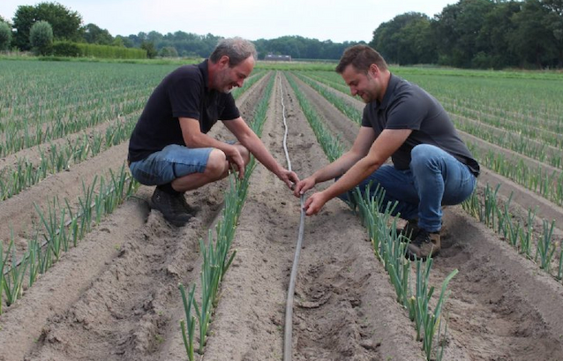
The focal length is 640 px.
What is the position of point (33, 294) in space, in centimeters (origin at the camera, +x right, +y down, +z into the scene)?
(-111, 51, 289)

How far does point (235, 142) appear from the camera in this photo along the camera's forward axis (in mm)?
5307

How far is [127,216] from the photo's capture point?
4.37 metres

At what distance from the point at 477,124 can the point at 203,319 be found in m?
9.33

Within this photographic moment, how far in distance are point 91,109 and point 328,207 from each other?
6.34 metres

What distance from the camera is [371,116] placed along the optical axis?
168 inches

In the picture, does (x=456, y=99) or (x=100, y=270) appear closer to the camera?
(x=100, y=270)

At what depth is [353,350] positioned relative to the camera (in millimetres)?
2673

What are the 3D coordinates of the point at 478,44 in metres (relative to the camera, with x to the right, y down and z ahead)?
(21.91, -15.10, 71.47)

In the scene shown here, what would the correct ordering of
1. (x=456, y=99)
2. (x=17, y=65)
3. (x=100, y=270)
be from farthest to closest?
(x=17, y=65)
(x=456, y=99)
(x=100, y=270)

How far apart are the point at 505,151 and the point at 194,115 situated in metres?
4.93

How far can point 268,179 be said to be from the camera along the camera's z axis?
6.07 meters

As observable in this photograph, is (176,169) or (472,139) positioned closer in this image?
(176,169)

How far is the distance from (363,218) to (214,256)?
178 centimetres

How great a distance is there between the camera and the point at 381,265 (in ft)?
11.5

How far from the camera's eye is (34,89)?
13.3 meters

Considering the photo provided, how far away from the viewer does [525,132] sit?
977cm

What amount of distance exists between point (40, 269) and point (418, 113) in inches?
90.0

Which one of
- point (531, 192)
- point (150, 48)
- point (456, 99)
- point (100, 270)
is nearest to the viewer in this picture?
point (100, 270)

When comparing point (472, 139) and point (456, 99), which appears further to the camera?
point (456, 99)

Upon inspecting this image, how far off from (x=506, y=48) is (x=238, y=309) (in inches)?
2700

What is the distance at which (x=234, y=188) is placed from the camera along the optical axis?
3999 millimetres

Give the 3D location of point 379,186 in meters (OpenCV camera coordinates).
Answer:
(0.67, 0.04, 4.40)
